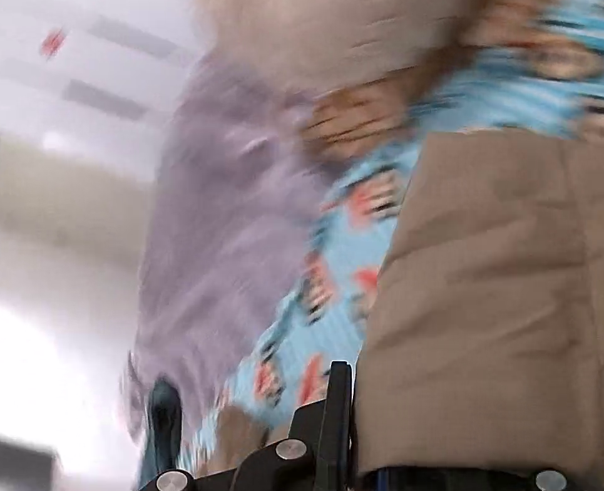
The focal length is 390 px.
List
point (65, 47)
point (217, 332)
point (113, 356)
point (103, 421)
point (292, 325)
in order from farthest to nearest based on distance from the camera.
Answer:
point (113, 356)
point (103, 421)
point (65, 47)
point (217, 332)
point (292, 325)

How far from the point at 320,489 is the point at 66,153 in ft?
7.711

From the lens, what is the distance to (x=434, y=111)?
34.0 cm

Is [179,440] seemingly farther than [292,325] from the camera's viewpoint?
Yes

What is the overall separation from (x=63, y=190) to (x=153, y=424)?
206.4cm

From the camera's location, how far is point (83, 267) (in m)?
2.589

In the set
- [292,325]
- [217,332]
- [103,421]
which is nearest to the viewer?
[292,325]

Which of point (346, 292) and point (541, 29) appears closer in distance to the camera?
point (541, 29)

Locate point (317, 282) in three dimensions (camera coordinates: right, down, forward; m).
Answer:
(0.018, 0.044, 0.454)

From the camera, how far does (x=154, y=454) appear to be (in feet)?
2.431

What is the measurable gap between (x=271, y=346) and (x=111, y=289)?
2.565 metres

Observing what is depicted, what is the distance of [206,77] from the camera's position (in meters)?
0.678

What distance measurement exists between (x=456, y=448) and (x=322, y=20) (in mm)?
332

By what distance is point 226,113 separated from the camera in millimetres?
671

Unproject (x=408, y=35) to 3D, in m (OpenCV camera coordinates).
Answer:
(0.083, -0.179, 0.280)

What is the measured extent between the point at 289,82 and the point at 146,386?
100.6 centimetres

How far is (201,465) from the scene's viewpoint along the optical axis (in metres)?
0.574

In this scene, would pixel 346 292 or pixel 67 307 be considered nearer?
pixel 346 292

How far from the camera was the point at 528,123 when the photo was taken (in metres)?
0.235

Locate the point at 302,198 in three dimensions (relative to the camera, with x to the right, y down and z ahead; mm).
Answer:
(0, -61, 500)

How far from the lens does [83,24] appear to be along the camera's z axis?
1463 millimetres

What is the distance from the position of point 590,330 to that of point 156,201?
3.044 ft

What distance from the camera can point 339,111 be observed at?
0.398m
